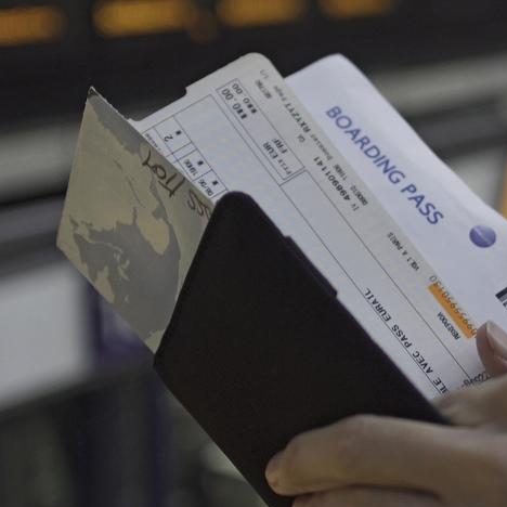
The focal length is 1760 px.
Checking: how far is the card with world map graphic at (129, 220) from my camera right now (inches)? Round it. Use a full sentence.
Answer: The camera is separated from the card with world map graphic at (129, 220) by 24 inches.
